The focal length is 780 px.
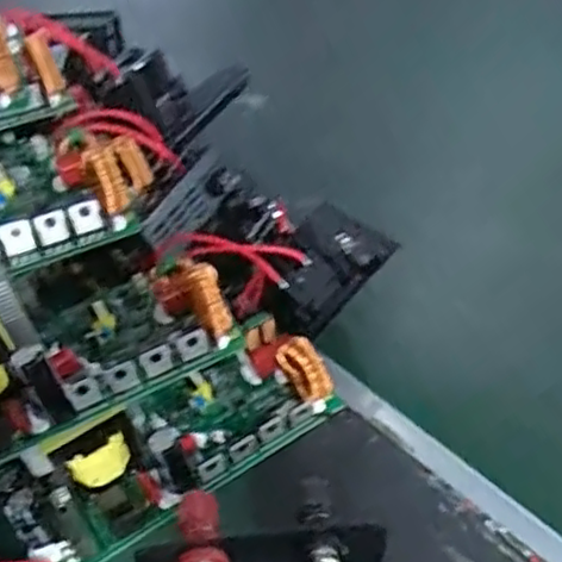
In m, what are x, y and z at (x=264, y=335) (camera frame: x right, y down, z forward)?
(-0.010, 0.033, 0.474)

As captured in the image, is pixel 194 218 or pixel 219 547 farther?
pixel 194 218

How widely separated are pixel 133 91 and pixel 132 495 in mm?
275

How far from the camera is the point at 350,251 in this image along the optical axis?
1.569 ft

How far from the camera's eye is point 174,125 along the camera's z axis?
55.6 cm

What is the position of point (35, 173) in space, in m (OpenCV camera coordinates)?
(-0.151, -0.066, 0.486)

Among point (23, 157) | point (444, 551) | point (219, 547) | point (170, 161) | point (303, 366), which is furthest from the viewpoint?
point (170, 161)

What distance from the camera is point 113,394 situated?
39.6cm

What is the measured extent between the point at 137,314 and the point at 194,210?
9.9 cm

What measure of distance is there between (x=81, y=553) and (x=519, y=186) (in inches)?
38.58

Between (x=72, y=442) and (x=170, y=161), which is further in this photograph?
(x=170, y=161)

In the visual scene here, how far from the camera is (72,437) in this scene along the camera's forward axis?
1.305ft

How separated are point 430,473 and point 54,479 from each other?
214 mm

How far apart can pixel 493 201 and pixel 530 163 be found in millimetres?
87

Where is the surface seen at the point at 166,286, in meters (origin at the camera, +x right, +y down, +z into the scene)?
(-0.066, 0.003, 0.447)

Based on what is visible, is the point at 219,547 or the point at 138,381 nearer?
the point at 219,547

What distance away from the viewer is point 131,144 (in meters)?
0.510

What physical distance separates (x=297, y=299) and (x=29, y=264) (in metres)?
0.159

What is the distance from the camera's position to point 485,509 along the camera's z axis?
1.325 feet

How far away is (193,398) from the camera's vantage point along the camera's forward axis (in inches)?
18.15

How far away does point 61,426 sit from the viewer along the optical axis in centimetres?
39.3

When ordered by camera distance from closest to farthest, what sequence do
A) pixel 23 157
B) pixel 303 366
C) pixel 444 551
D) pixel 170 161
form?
pixel 444 551
pixel 303 366
pixel 23 157
pixel 170 161

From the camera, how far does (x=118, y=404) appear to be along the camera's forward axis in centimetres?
40.1
